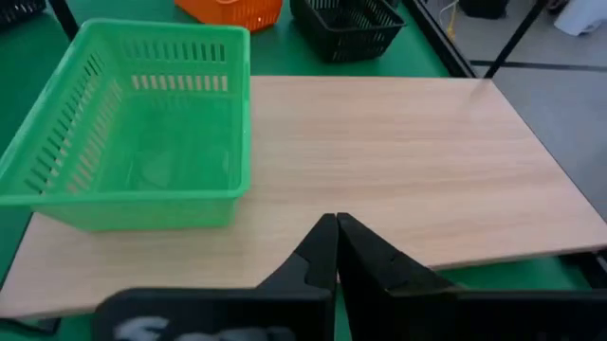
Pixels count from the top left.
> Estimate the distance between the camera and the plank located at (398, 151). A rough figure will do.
About 26 centimetres.
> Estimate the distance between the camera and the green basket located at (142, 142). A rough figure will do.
About 24 centimetres.
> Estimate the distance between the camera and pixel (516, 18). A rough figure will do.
About 245 centimetres.
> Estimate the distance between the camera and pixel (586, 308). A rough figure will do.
About 4 centimetres.
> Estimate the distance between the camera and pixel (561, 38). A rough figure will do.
About 235 centimetres.
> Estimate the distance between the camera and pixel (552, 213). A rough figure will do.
About 24 centimetres.
